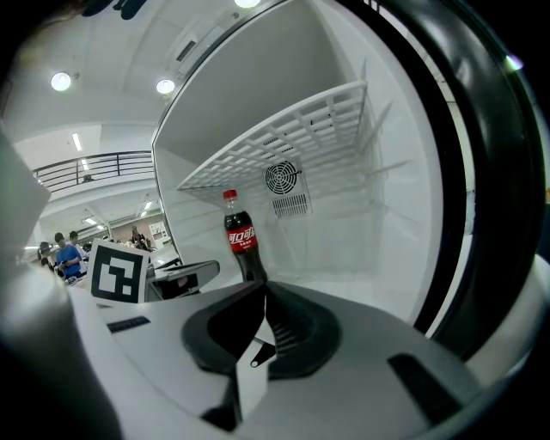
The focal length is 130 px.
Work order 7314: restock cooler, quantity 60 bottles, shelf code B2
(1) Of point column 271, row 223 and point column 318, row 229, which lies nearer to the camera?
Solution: point column 318, row 229
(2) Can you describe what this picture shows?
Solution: A wide-angle view from a gripper shows a bottle of dark soda with a red label inside a white fridge with a wire-style shelf, with people and a railing in the background to the left.
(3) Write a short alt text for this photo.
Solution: A gripper reaches toward a red-capped bottle of dark soda inside a small white fridge.
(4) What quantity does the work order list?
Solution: 60 bottles
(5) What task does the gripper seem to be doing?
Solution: Handling a drink bottle in a small fridge
